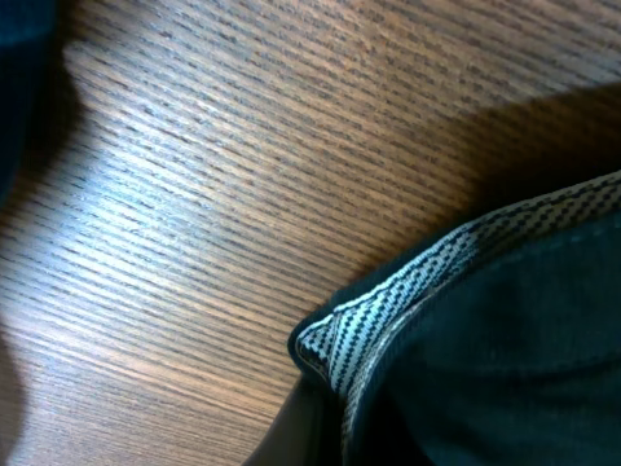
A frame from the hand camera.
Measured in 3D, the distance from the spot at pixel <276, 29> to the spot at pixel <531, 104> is 4.1 centimetres.
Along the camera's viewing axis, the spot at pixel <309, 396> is 7.5 centimetres out.
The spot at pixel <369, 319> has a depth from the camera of 8.4 centimetres.
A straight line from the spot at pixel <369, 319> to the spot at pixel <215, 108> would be 4.9 centimetres long.
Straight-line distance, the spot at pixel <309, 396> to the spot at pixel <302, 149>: 4.4 centimetres.
